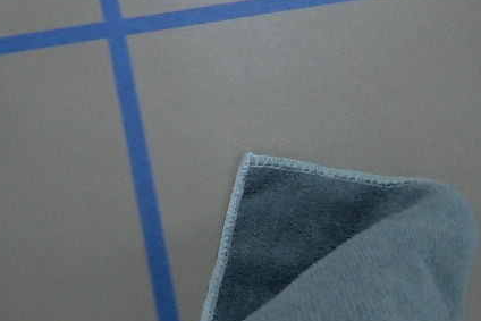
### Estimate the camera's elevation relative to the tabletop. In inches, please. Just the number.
10.0

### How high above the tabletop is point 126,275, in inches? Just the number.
0.0

